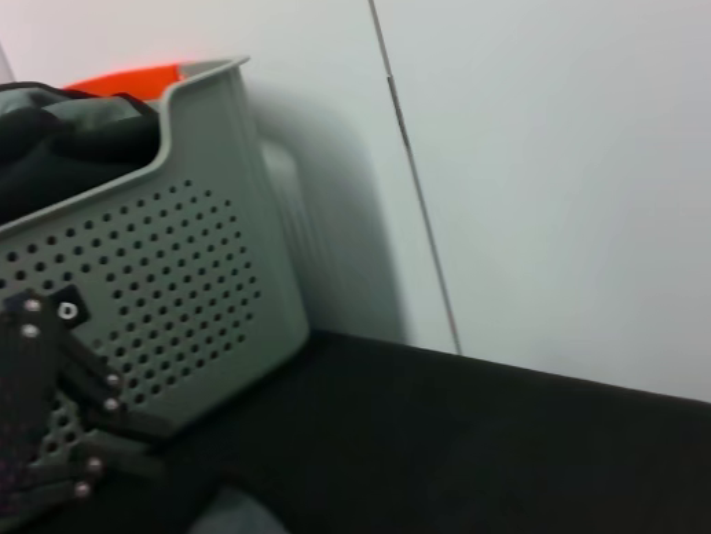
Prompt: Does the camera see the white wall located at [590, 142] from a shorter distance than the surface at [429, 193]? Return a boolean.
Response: True

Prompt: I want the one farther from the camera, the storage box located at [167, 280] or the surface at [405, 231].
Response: The surface at [405, 231].

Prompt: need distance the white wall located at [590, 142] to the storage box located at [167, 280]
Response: 24.8 centimetres.

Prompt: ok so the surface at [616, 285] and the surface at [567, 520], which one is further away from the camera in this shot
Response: The surface at [616, 285].

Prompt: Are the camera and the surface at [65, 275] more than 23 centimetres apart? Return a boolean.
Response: True

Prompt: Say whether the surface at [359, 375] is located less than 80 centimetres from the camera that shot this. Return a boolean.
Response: True

